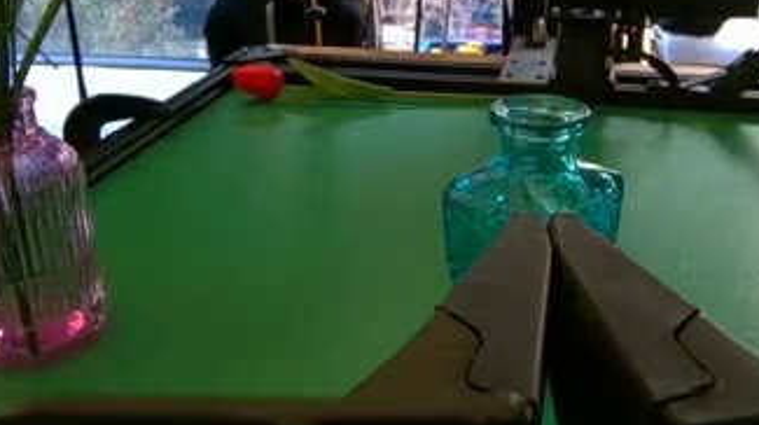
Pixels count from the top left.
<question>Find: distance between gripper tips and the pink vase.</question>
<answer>32.4 cm</answer>
